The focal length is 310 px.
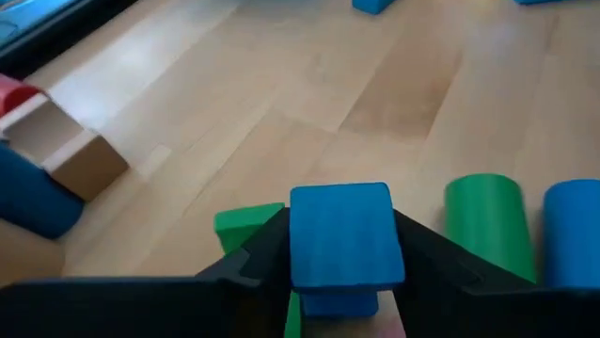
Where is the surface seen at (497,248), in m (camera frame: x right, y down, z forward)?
(0.071, 0.028, 0.108)

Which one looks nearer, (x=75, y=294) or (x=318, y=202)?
(x=75, y=294)

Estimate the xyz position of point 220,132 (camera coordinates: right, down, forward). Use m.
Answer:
(-0.049, -0.023, 0.189)

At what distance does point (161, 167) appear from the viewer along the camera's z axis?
178 millimetres

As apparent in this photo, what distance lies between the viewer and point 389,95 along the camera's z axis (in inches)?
7.57

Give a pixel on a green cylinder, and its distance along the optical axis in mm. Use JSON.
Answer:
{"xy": [484, 225], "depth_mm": 112}

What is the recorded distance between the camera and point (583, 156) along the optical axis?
15.6 centimetres

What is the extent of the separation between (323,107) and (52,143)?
0.521 feet

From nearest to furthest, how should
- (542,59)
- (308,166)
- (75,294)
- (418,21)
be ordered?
(75,294), (308,166), (542,59), (418,21)

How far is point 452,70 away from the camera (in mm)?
200

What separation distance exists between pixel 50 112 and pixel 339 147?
169 mm

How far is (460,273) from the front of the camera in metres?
0.06

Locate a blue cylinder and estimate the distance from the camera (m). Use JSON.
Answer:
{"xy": [574, 237], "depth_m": 0.112}

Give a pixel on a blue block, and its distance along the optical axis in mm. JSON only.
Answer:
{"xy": [341, 241], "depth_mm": 82}

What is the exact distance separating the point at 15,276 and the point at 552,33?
339 mm

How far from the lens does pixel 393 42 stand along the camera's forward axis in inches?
8.68

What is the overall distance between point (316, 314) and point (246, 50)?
194 mm

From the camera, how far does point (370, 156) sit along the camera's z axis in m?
0.17

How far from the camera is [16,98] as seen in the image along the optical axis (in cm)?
18.8

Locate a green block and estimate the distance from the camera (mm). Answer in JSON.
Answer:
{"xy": [245, 225], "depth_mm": 121}

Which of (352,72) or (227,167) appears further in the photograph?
(352,72)
